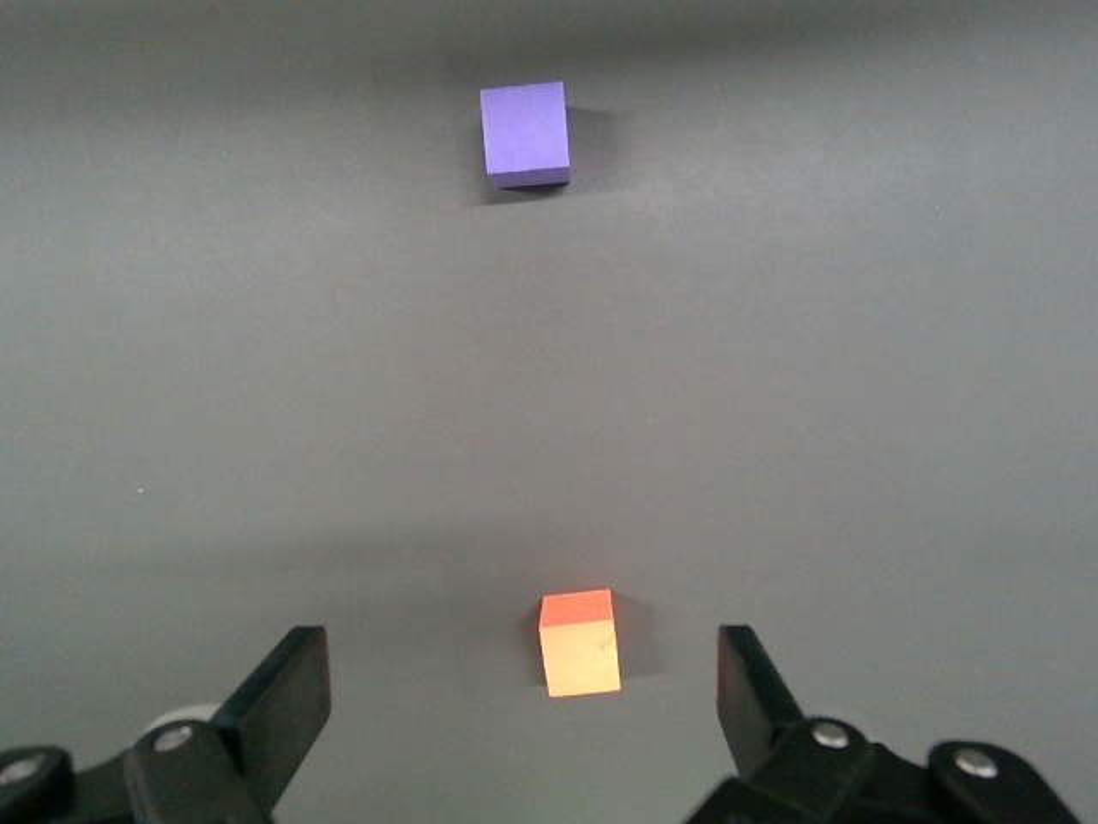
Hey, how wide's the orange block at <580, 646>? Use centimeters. about 6 centimeters
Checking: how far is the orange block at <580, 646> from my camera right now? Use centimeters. about 55 centimeters
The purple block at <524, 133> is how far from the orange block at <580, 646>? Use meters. about 0.40 meters
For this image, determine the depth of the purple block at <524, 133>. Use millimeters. about 487 millimeters
